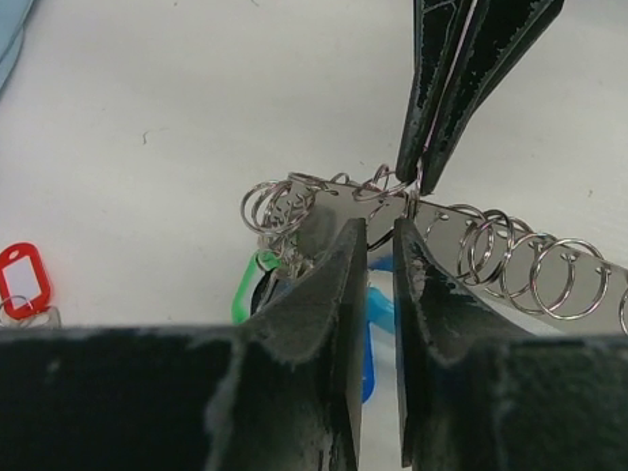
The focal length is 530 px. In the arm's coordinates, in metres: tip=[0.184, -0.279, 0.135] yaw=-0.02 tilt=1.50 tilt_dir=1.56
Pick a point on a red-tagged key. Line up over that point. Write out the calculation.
Red-tagged key: at (18, 267)
Spot straight below the gripper: (380, 235)
Error right in the image ~ -0.201 m
Error up in the image ~ 0.046 m, ignoring height (the point only appears below the landing spot because of the viewpoint)
Image right, in the arm's axes = (cos(yaw), sin(yaw)) = (cos(-0.02), sin(-0.02)) = (1.000, -0.020)
Image up, in the arm's axes = (-sin(yaw), cos(yaw)) = (0.020, 1.000)
Move = error right * image right + error up * image up = -0.201 * (1.000, -0.020) + 0.046 * (0.020, 1.000) = (-0.200, 0.050) m
Target = tip + move = (0.184, -0.279) + (-0.200, 0.050) = (-0.016, -0.229) m
Length of the move = sqrt((-0.200)**2 + 0.050**2) = 0.206 m
Lined up to begin with (within 0.02 m)? 0.206 >= 0.02, so no
